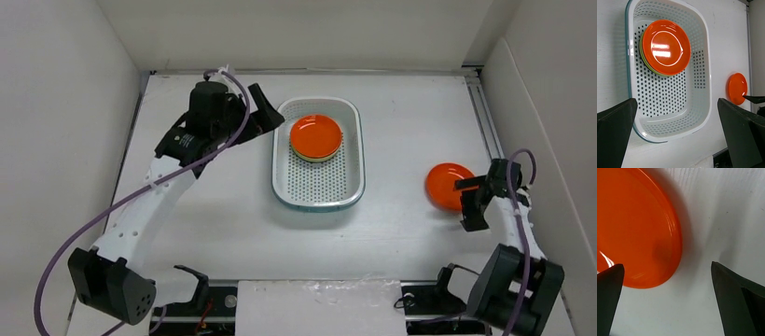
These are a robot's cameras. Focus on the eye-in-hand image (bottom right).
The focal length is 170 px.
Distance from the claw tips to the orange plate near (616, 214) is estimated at 3 inches.
